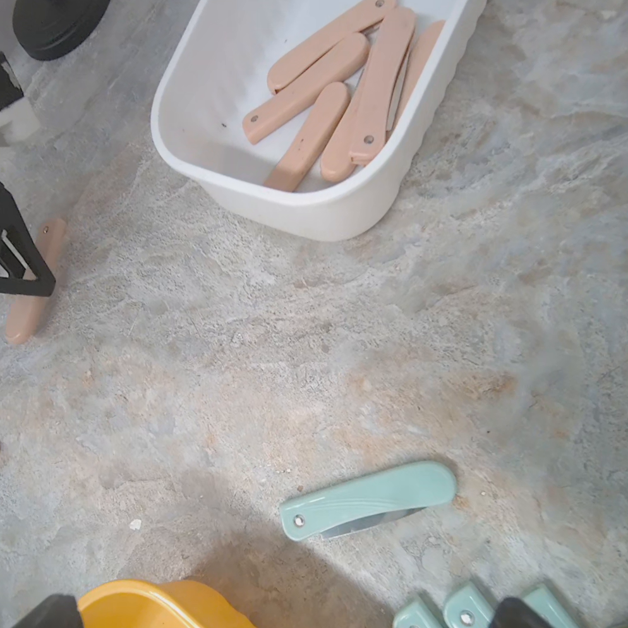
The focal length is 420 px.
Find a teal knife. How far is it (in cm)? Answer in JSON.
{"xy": [393, 493], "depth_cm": 23.2}
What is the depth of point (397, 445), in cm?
24.7
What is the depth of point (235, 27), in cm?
30.1
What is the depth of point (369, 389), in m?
0.259
